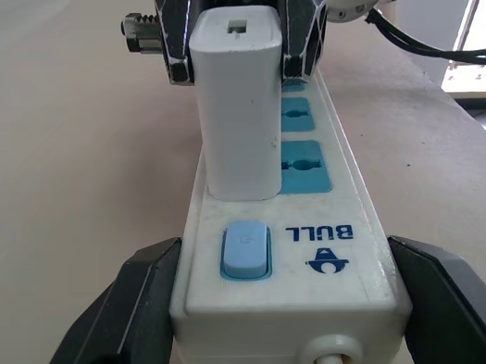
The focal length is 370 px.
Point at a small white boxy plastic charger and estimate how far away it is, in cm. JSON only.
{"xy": [289, 291], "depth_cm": 8.7}
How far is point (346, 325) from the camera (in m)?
0.086
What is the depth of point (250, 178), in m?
0.108
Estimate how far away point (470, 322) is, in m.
0.063
